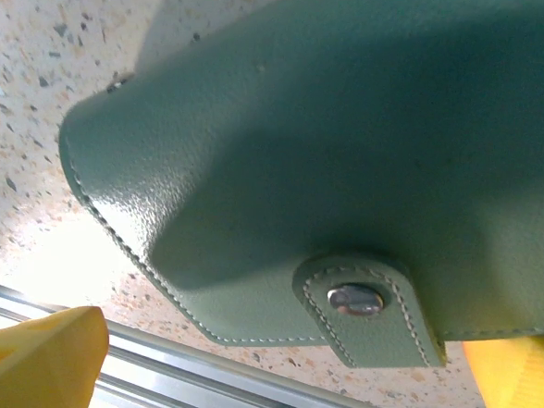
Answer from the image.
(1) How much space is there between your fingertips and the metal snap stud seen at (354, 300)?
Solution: 3.2 cm
